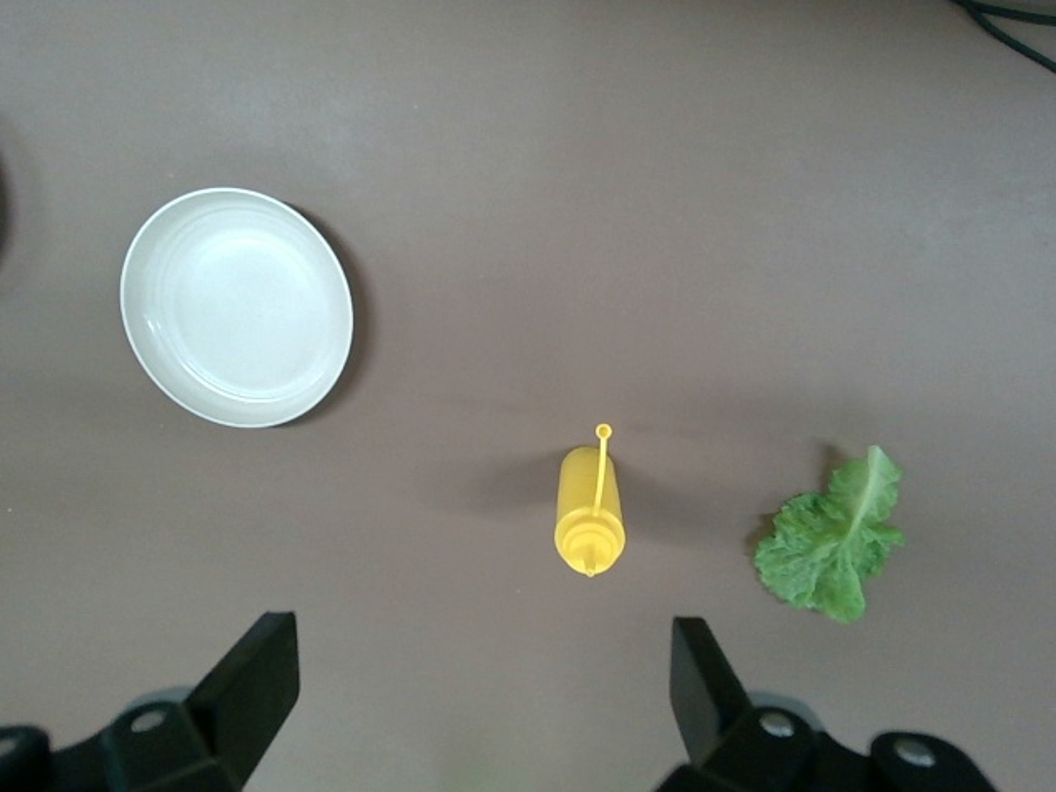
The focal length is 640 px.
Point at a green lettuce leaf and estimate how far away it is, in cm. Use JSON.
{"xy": [830, 540], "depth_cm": 54.8}
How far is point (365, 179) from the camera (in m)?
0.522
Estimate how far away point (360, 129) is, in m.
0.513
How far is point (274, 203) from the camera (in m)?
0.508
